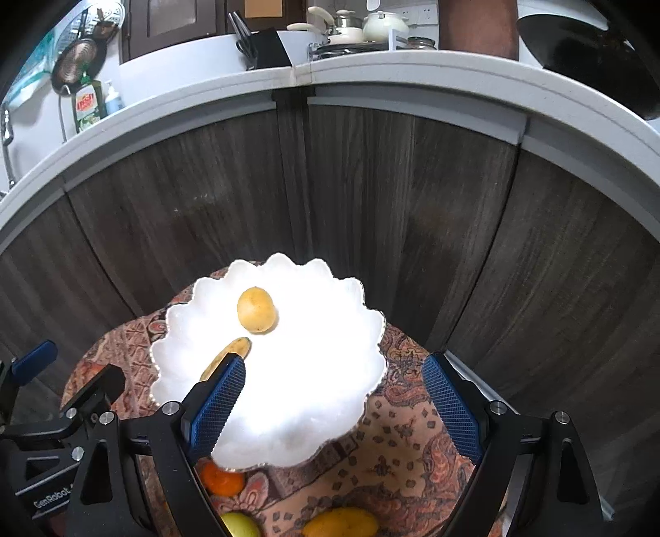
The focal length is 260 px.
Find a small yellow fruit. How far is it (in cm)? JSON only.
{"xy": [255, 308], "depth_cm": 32.2}
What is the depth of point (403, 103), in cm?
22.5
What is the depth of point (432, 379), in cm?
10.1
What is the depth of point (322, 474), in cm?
21.5
